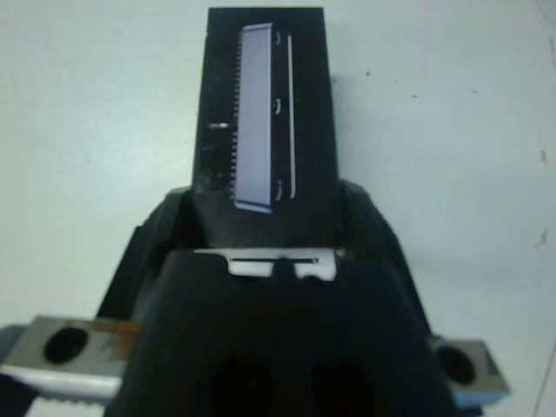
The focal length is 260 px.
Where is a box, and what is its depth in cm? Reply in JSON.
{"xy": [265, 187], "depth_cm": 9.9}
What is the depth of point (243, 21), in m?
0.12
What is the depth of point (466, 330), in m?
0.15
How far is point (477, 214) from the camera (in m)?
0.15
